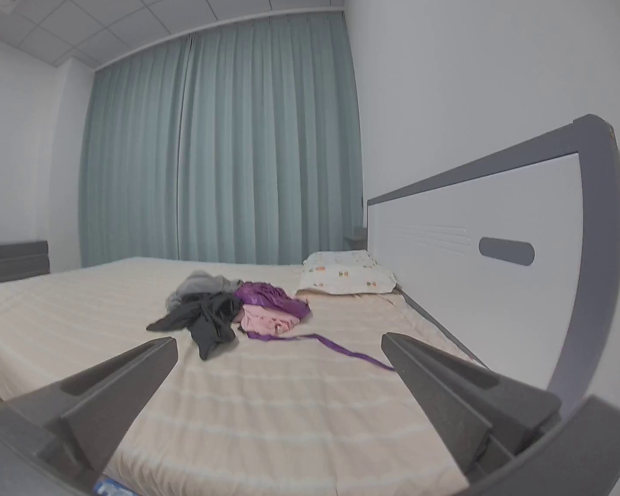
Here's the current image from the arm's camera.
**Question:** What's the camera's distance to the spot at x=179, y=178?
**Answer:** 184 cm

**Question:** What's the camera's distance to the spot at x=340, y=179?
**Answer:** 186 cm

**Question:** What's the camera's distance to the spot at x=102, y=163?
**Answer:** 182 cm

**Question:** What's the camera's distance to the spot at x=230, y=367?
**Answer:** 46 cm

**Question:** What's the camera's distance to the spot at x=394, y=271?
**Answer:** 103 cm

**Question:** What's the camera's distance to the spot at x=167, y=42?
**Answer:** 163 cm

